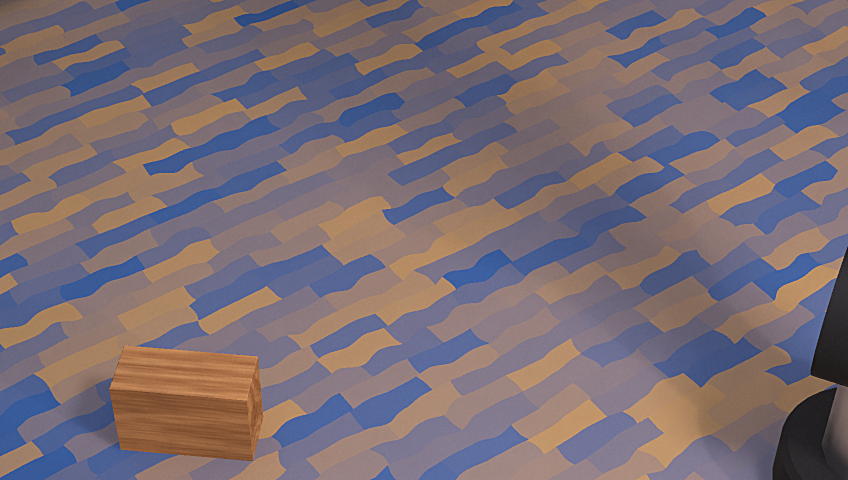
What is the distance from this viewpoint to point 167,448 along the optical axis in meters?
0.926

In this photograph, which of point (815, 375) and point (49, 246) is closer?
point (815, 375)

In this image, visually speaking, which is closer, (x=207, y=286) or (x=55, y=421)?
(x=55, y=421)

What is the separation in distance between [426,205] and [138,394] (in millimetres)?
292

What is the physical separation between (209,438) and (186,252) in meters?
0.189

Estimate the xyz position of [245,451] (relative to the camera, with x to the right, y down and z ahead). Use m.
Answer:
(-0.107, 0.127, 0.920)

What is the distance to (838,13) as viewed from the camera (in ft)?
4.250

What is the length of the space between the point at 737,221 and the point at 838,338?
0.306m

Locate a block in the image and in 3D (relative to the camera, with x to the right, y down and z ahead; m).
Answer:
[187,402], at (-0.138, 0.095, 0.896)

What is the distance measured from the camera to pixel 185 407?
0.899 m

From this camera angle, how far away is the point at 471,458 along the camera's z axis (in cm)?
93.0

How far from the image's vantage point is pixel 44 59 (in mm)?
1234

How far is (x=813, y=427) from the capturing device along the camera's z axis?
0.905 metres

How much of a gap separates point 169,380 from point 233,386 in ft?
0.125

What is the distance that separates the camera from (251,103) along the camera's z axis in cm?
119.3

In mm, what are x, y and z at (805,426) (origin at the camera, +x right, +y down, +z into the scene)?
(226, 110, 905)

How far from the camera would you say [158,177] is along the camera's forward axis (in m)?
1.125
